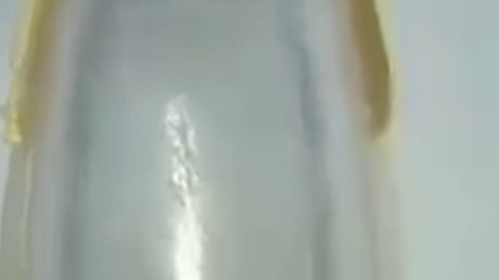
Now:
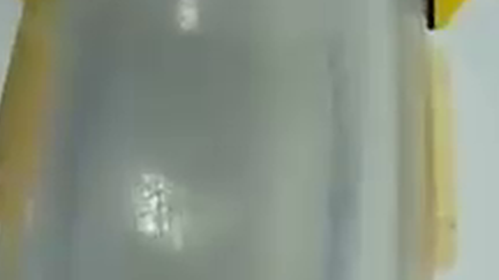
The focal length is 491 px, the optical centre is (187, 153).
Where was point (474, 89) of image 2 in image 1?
[430, 47]
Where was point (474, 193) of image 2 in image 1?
[445, 134]
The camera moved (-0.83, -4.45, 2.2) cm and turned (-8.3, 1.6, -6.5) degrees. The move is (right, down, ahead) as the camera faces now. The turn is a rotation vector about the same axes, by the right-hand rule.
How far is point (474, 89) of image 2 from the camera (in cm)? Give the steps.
In image 1: (430, 47)
Lens distortion: too large to triangulate
Depth by eye: about 20.8 cm
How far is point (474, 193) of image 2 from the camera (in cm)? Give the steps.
In image 1: (445, 134)
Lens distortion: too large to triangulate
Depth by eye: about 19.5 cm
